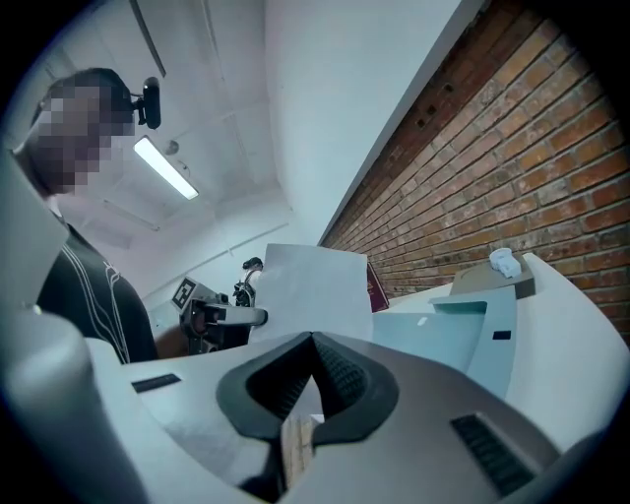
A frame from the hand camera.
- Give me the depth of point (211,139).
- 4.7 ft
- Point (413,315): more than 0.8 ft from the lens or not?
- yep
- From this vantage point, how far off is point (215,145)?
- 5.0 ft
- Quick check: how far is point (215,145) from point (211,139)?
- 0.4 ft
